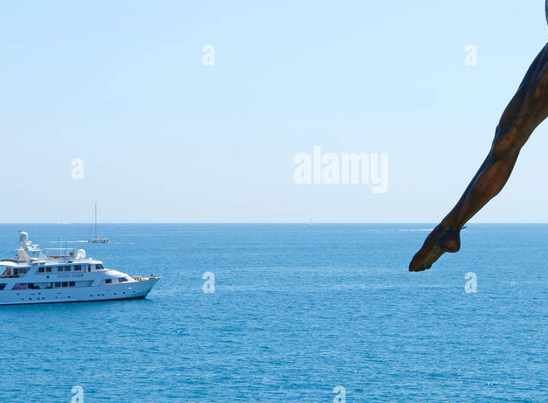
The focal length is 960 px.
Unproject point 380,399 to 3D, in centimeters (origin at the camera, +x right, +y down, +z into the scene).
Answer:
(669, 1239, 5987)

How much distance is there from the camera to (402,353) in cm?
7555

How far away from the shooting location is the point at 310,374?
68.1m

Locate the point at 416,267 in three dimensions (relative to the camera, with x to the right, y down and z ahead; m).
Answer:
(1.07, 0.49, 7.17)

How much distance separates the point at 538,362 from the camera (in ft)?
224

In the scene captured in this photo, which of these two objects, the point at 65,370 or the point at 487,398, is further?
the point at 65,370

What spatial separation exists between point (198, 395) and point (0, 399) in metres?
13.4

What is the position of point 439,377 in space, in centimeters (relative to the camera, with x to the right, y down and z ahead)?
(1136, 1209, 6544)

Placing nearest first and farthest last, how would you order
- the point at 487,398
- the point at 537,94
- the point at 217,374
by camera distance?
the point at 537,94
the point at 487,398
the point at 217,374

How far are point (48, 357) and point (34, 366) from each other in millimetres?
4383

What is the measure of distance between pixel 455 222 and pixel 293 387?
58283 millimetres

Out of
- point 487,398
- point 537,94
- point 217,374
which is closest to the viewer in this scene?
point 537,94

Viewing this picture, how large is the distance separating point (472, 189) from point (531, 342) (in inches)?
2890

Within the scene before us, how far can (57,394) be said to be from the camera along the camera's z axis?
66.4 metres

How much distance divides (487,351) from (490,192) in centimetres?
7006

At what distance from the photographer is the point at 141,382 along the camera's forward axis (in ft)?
227

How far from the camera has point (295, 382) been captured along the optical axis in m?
65.6

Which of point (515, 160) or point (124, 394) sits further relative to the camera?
point (124, 394)

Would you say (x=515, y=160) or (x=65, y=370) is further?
(x=65, y=370)

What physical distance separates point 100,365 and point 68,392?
8.63 metres

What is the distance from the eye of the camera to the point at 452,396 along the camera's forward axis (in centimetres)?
5916

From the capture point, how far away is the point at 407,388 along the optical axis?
62.4 m

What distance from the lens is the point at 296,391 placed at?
62806 millimetres
